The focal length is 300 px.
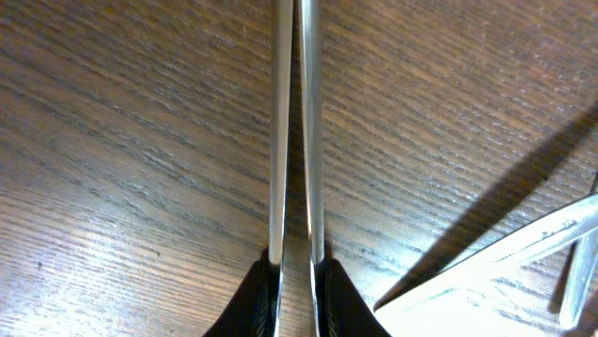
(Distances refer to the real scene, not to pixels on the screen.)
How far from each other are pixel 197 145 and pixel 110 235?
1.70 inches

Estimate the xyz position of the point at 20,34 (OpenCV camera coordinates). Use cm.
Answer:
(-7.3, -3.5, 7.9)

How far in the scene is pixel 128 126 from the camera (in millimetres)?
86

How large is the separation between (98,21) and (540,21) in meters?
0.114

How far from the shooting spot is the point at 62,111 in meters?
0.085

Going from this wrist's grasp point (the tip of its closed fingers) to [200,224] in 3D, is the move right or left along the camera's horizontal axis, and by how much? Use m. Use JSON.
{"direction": "left", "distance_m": 0.030}

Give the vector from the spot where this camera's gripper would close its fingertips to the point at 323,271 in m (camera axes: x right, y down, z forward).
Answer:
(0.009, 0.000, 0.005)

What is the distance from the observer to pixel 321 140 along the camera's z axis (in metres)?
0.087

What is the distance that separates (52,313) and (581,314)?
187 millimetres

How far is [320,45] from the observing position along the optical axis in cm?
7.9

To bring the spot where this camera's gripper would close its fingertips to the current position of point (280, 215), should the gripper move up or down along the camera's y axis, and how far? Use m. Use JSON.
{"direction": "up", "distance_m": 0.019}

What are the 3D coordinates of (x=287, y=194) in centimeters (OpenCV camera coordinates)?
(-0.4, 0.8, 9.2)

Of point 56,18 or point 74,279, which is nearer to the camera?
point 56,18

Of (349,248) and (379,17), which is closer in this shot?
(379,17)

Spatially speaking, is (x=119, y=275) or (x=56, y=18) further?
(x=119, y=275)

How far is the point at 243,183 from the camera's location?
0.091 meters

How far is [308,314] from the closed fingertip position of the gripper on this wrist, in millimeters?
20

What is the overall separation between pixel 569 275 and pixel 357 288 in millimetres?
71

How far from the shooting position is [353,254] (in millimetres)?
99

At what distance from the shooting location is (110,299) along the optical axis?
0.344 feet

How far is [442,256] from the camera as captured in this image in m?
0.099

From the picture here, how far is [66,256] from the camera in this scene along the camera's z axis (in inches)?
3.92

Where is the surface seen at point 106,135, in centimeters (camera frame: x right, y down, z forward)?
(-5.6, -1.0, 8.7)

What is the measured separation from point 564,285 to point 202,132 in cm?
12.9

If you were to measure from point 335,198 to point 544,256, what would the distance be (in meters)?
0.072
